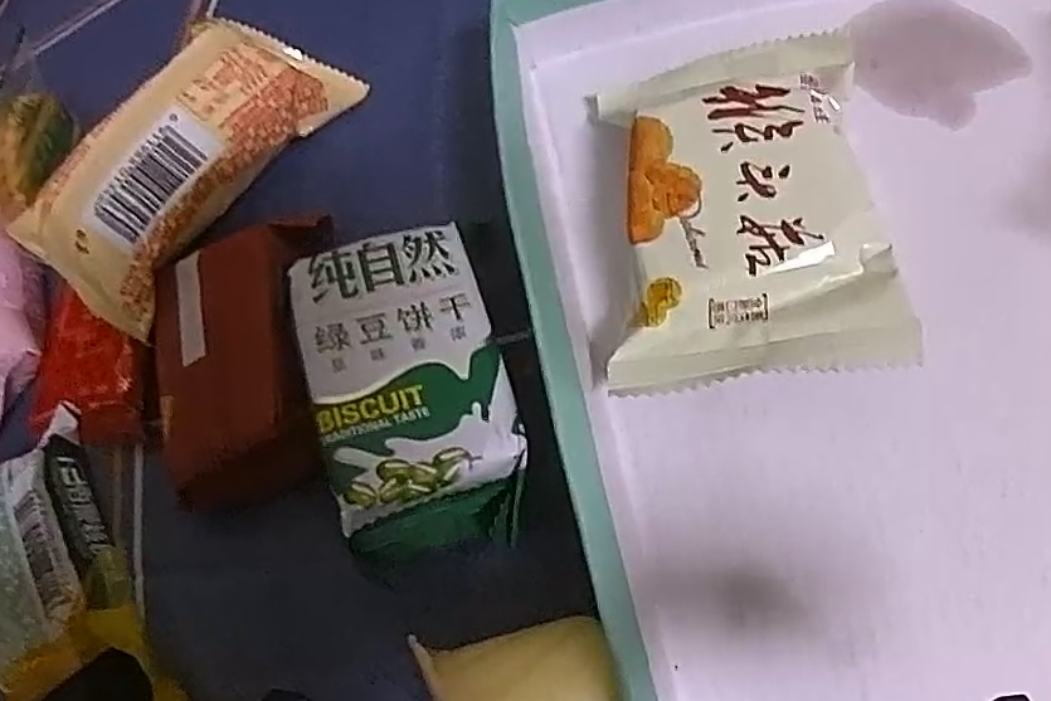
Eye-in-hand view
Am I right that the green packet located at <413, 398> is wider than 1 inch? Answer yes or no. yes
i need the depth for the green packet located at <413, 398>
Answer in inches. 6.0 inches
